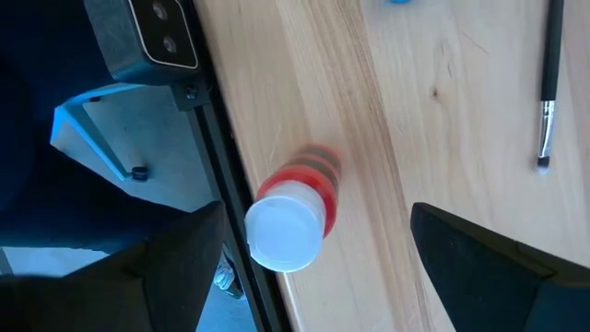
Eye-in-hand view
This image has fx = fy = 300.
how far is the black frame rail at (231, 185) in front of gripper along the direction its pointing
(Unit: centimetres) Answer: 9.1 centimetres
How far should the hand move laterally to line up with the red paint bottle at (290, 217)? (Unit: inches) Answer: left: 0.4 inches
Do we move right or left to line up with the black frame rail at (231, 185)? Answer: left
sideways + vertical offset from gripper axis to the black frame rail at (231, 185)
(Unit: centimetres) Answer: left: 5.3 centimetres, down: 3.0 centimetres
